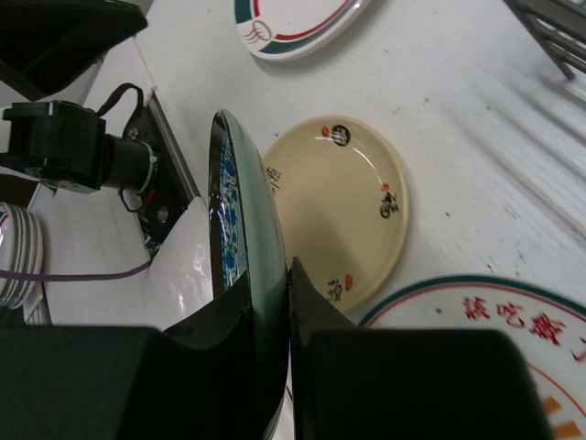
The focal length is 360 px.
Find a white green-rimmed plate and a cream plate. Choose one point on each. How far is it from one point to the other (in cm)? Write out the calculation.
White green-rimmed plate: at (277, 29), depth ≈ 32.5 cm
Cream plate: at (334, 171), depth ≈ 27.9 cm
Offset in the image plane ≈ 14.5 cm
Depth offset = 32.5 - 27.9 = 4.6 cm
Distance = √(offset in the image plane² + depth offset²) = √(14.5² + 4.6²) = 15.2 cm
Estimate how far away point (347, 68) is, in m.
0.286
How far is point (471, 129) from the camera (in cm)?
21.9
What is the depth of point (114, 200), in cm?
53.7
